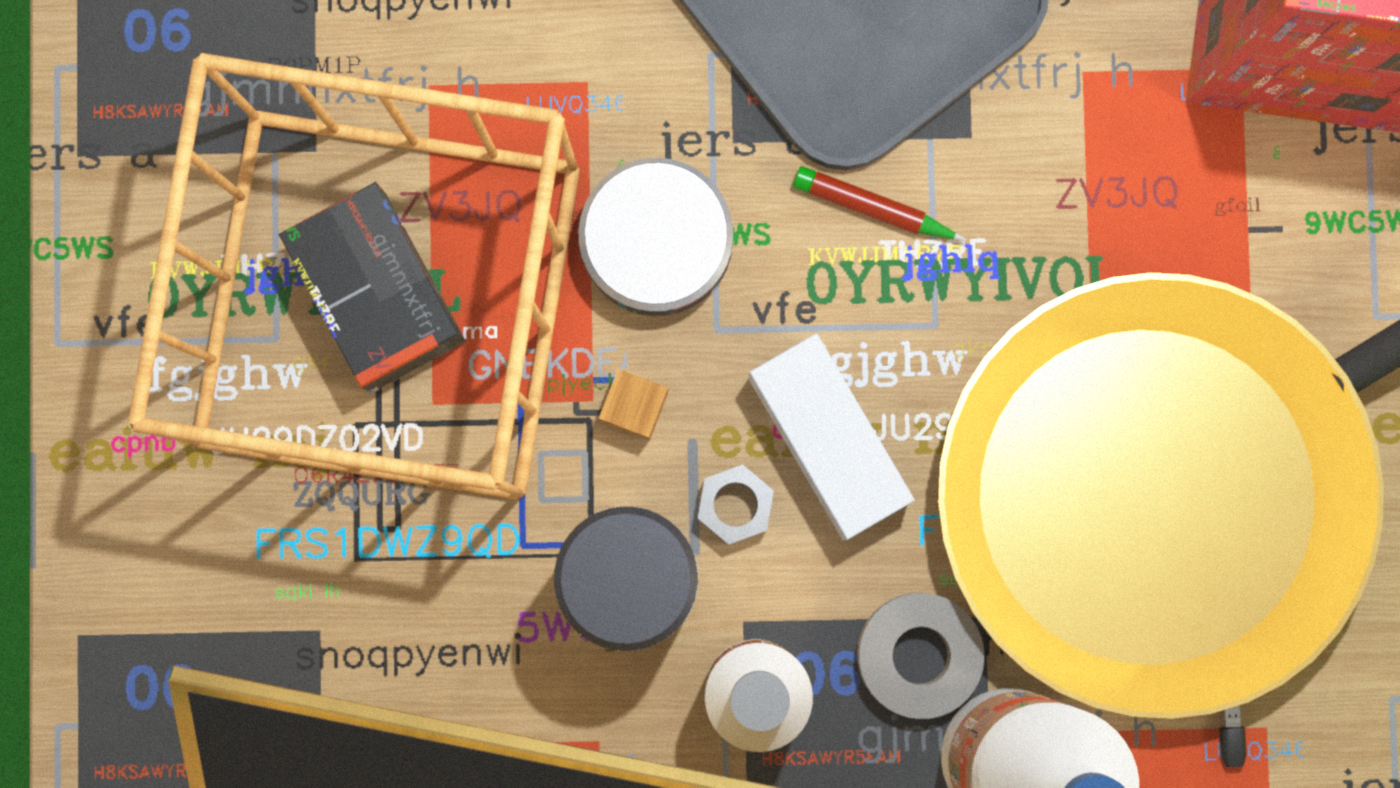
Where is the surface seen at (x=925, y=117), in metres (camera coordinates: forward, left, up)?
(1.338, -0.126, 0.154)

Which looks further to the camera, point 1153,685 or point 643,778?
point 1153,685

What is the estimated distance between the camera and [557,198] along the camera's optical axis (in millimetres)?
1350

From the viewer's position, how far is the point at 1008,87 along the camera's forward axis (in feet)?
4.442

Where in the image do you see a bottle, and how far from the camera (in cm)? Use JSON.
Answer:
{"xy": [758, 695], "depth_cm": 121.2}

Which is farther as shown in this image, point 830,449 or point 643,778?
point 830,449

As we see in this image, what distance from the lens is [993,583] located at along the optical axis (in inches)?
51.86

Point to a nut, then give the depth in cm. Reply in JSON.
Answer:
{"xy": [742, 479], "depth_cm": 131.7}

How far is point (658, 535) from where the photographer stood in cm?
122.6

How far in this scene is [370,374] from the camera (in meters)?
1.297

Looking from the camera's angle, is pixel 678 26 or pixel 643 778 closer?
pixel 643 778

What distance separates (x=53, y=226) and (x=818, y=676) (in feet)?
1.633

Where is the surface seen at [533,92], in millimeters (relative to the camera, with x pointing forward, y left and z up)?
(1354, 94, 170)

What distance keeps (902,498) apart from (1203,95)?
0.281 metres

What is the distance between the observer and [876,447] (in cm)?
129.6

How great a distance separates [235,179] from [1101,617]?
21.37 inches

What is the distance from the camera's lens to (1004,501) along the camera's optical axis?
4.372 ft

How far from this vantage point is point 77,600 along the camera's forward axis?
1.333 meters

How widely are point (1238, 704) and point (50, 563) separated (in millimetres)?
656
